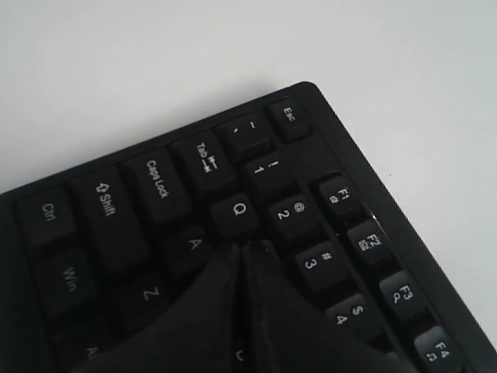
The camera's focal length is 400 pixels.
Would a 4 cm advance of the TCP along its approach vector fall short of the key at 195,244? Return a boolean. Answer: false
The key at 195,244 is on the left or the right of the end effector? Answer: Left, judging by the image.
